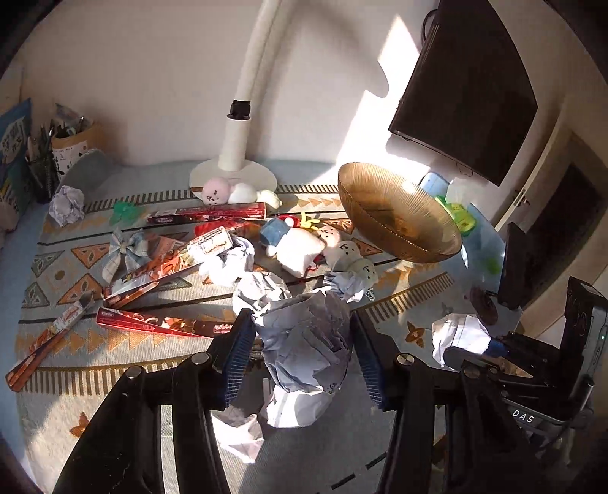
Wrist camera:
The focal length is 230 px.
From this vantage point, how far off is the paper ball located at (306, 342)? 9.3 centimeters
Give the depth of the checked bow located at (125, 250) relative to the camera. 20.4 centimeters
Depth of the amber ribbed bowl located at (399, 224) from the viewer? 46.6 centimeters
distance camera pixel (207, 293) 23.8 centimeters
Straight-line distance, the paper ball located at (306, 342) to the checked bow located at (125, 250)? 22.8 centimeters
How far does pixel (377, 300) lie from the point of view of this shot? 30.1 centimeters
